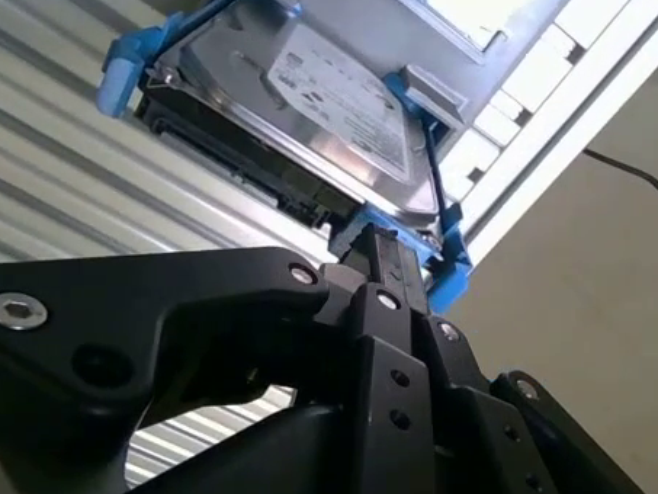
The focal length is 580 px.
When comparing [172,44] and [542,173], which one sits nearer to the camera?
[172,44]

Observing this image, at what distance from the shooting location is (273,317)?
0.339 ft

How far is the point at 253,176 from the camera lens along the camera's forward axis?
6.56 inches

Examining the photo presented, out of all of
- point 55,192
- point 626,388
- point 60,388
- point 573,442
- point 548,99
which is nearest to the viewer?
point 60,388

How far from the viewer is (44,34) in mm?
303

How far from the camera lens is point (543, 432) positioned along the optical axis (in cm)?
10.3

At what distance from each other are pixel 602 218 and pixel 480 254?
108.0cm

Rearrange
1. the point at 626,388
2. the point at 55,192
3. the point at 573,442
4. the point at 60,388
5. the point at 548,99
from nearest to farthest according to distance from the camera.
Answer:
the point at 60,388 < the point at 573,442 < the point at 548,99 < the point at 55,192 < the point at 626,388

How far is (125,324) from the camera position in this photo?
0.260 ft

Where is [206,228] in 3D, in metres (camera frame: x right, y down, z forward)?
(-0.073, -0.010, 0.352)

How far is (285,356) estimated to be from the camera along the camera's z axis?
109 mm

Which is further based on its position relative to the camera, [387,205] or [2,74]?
[2,74]

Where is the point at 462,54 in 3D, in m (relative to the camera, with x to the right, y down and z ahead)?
(0.067, -0.096, 0.290)

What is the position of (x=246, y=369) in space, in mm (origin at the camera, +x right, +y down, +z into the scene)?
(-15, 23, 106)

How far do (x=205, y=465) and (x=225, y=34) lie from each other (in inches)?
6.17

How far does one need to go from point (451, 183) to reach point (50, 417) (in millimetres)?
287

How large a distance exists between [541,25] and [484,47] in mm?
29

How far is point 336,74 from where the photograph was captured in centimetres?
23.4

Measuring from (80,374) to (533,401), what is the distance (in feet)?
0.265

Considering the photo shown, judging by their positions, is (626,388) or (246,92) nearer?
(246,92)

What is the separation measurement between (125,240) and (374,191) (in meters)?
0.230

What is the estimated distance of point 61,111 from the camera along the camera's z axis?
32.1cm

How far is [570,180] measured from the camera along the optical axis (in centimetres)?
123.3
